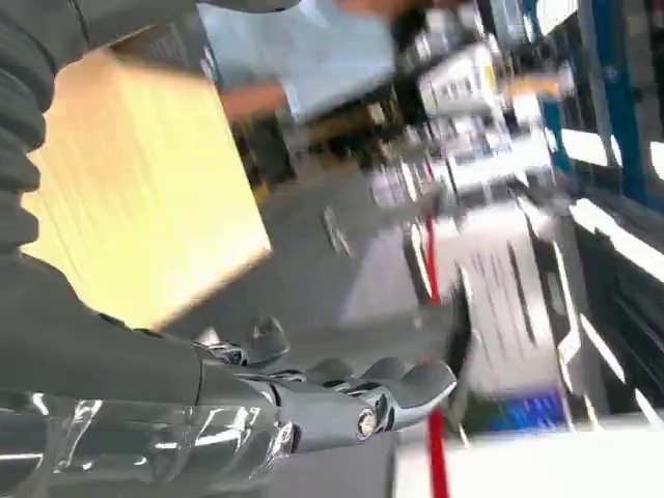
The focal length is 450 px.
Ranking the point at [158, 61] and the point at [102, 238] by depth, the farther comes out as the point at [158, 61].
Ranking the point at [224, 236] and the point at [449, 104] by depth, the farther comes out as the point at [449, 104].
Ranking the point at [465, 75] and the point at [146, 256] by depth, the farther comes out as the point at [465, 75].
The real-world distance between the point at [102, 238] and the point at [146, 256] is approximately six centimetres.
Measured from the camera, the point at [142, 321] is forty-four centimetres away.
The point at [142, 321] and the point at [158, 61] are thirty-six centimetres apart.
